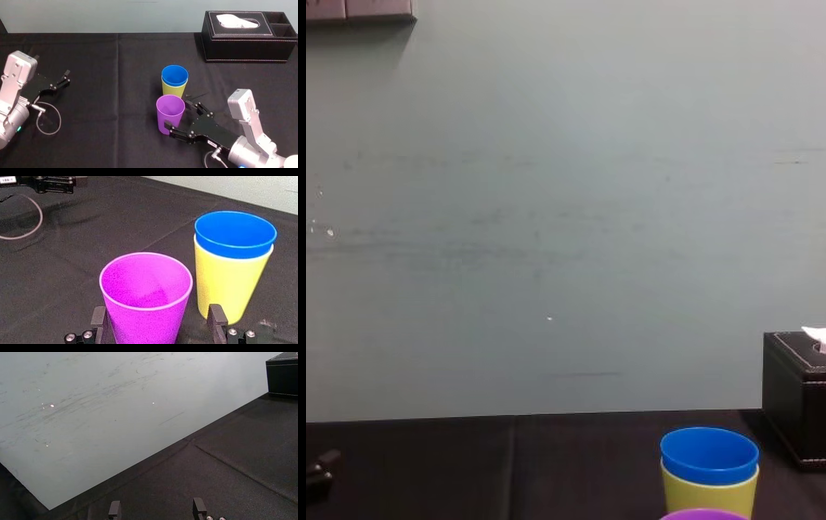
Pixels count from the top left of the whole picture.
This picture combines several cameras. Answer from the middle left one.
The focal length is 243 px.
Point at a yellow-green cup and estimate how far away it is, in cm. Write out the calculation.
Position in the image: (228, 283)
Edges: (194, 257), (261, 275)
Size in pixels = sqrt((261 - 194)^2 + (275 - 257)^2) = 69 px
True size: about 5.5 cm
Distance = focal length * true size / size in pixels = 243 * 5.5 / 69 = 19.4 cm
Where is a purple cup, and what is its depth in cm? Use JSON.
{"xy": [148, 309], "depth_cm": 14.0}
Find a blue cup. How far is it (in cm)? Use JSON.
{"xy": [234, 232], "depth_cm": 23.1}
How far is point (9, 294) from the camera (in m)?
0.284
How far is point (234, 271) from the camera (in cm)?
18.6
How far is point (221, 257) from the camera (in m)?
0.183
